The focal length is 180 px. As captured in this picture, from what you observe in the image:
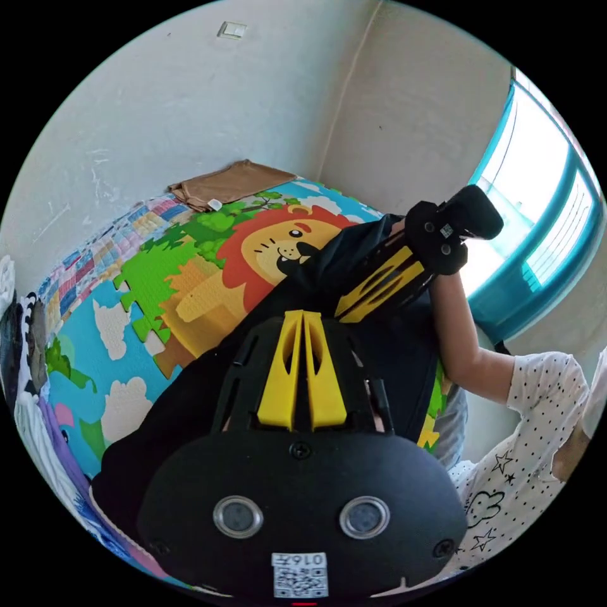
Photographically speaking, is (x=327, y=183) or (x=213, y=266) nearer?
(x=213, y=266)

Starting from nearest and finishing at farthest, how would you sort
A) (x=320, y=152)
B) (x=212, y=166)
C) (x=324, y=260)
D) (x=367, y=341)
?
(x=367, y=341) < (x=324, y=260) < (x=212, y=166) < (x=320, y=152)

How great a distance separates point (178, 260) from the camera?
313 mm

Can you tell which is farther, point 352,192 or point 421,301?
point 352,192

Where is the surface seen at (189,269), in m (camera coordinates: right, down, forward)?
(-0.228, -0.077, 0.305)

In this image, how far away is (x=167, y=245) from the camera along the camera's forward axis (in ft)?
1.090

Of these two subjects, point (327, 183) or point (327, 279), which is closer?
point (327, 279)

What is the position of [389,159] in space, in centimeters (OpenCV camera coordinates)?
(65.5, -115.5, 99.6)

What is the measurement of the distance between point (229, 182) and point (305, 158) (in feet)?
2.788

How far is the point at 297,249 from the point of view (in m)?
0.379

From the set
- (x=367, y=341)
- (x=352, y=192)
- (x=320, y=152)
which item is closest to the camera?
(x=367, y=341)

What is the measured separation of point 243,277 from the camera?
0.316 metres

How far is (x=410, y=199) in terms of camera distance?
1142 millimetres

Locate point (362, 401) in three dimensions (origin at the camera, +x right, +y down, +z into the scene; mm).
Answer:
(24, 38, 65)

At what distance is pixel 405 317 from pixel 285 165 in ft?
3.945

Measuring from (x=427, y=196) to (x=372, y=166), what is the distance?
49.6 cm

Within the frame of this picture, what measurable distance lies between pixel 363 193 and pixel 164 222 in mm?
1503

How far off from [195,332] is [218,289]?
0.087 m

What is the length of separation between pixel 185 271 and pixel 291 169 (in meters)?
1.169

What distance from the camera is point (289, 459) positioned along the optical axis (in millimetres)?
43

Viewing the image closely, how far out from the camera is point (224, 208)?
443 mm

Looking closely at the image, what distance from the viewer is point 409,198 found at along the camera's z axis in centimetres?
113.7

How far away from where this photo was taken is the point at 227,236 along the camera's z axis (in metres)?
0.373
